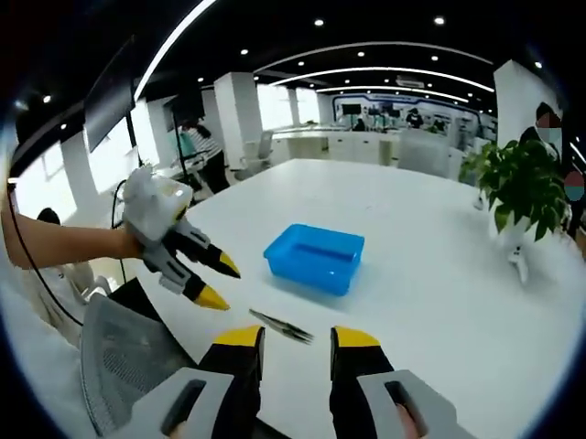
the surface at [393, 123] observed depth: 385 centimeters
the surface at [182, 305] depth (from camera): 33 centimeters
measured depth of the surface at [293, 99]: 475 centimeters
